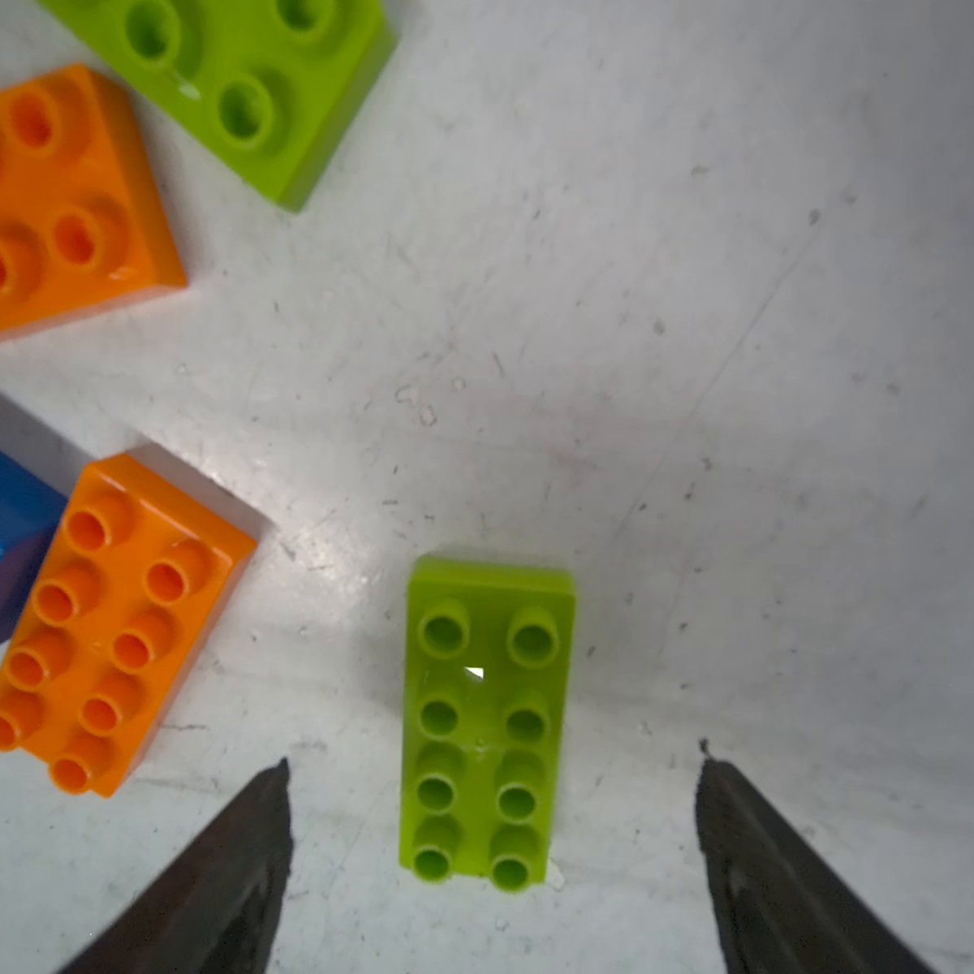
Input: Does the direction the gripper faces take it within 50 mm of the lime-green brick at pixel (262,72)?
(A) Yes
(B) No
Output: (B)
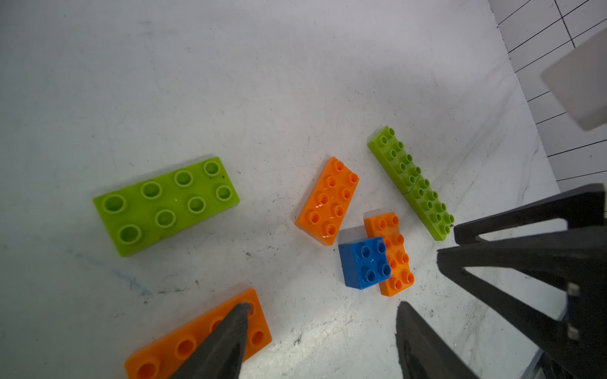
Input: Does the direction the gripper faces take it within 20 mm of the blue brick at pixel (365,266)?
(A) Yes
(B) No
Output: (B)
